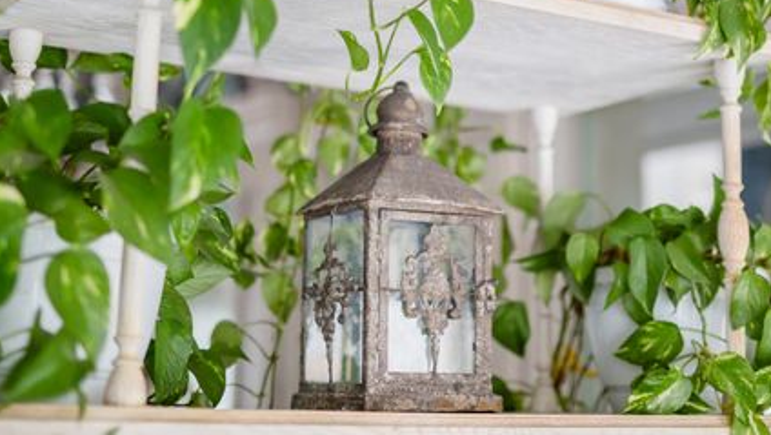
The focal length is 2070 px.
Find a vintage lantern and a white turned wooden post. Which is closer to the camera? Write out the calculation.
Vintage lantern: at (399, 283), depth ~ 182.8 cm
White turned wooden post: at (131, 257), depth ~ 163.4 cm
Compare the depths: 163.4 < 182.8
Answer: white turned wooden post
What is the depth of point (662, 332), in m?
1.978
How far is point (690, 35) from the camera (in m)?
1.986
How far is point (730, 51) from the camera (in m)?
2.004
